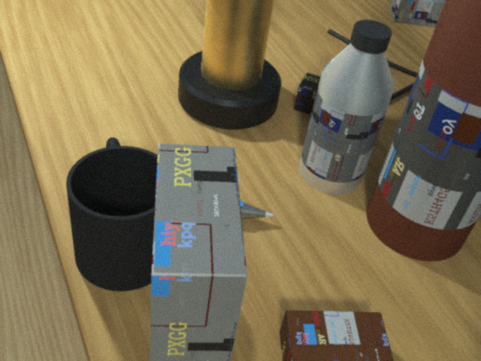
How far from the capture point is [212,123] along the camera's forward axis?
0.58 meters

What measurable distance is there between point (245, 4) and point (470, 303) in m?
0.31

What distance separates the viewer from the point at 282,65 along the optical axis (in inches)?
27.02

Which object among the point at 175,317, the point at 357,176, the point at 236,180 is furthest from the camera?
the point at 357,176

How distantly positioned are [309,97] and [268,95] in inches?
2.05

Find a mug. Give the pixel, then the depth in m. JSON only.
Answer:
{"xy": [117, 192], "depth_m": 0.460}

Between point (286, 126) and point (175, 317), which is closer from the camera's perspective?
point (175, 317)

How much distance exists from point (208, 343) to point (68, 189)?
0.17 m

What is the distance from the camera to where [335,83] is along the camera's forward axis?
0.47m

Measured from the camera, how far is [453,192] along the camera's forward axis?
434mm

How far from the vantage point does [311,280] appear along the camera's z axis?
18.11 inches

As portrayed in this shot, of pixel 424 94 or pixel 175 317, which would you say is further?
pixel 424 94

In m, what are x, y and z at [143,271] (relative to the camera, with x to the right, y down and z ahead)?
(-0.071, 0.066, 0.423)

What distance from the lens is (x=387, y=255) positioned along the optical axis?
0.49m

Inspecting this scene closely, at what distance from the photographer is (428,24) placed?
0.80 metres

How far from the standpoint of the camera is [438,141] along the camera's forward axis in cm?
41.4

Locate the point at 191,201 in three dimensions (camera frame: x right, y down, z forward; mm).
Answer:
(-23, 10, 270)

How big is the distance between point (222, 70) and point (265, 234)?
0.17 m
